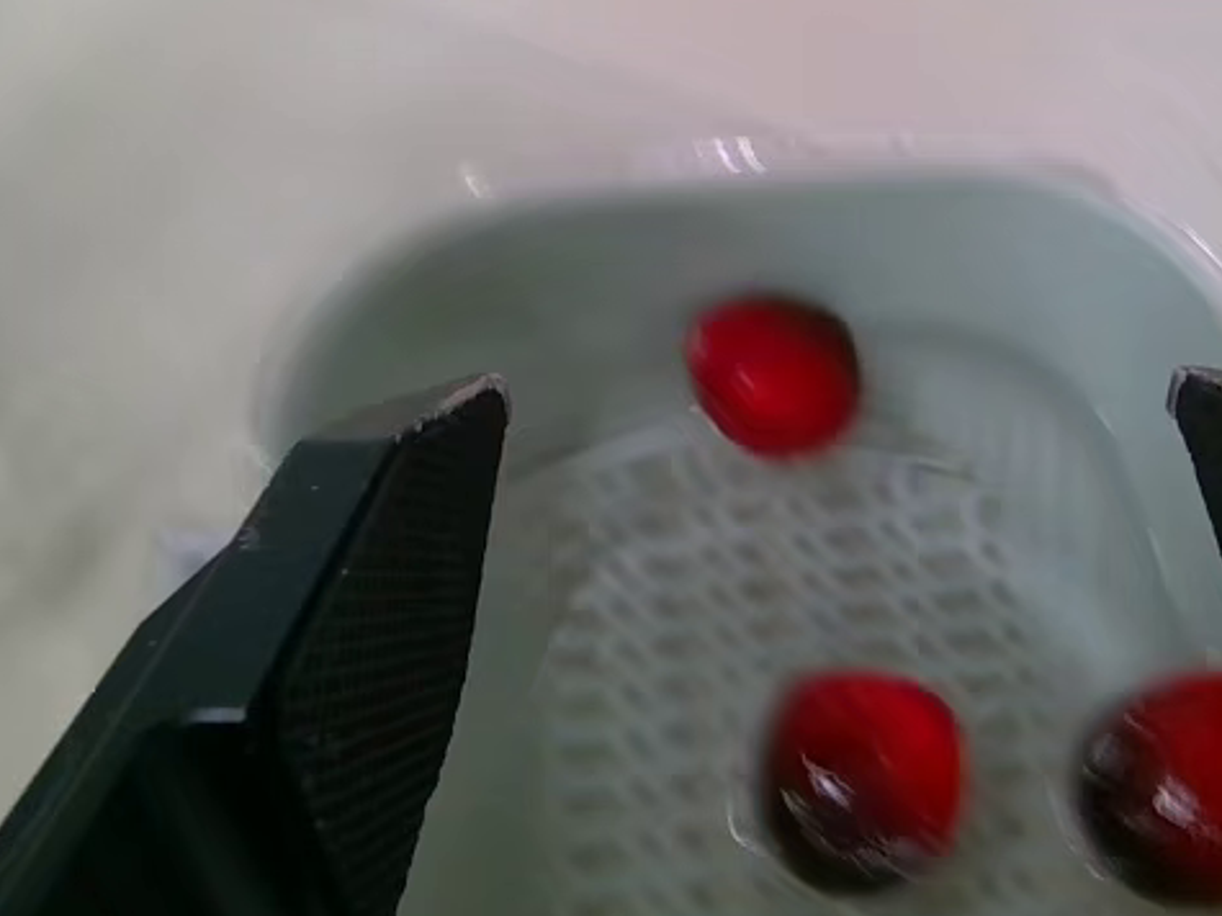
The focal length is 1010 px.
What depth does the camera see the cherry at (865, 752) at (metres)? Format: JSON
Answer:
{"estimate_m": 0.136}
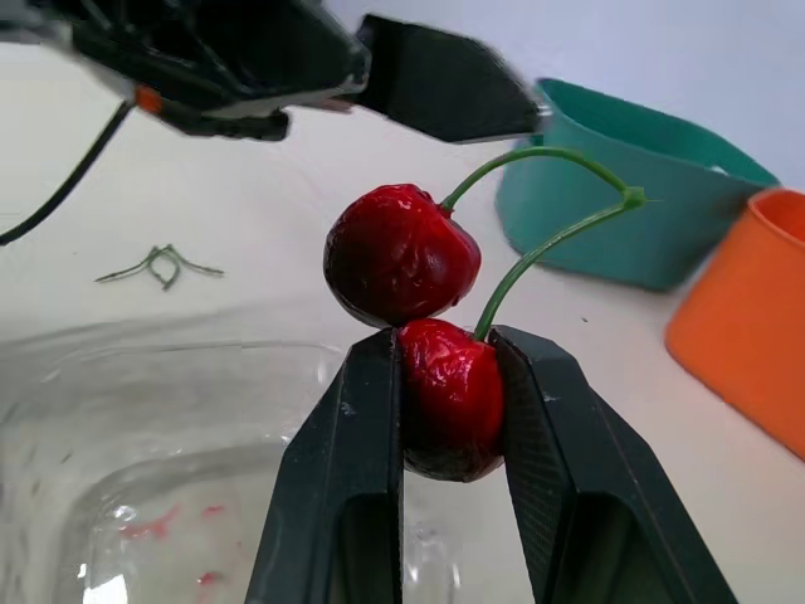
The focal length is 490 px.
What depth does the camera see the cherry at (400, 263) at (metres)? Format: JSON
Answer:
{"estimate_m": 0.091}
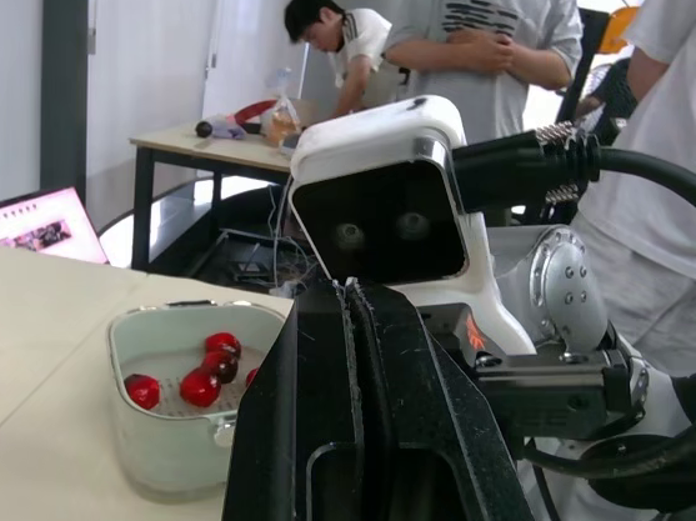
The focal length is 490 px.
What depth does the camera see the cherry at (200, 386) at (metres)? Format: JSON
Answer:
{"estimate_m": 0.370}
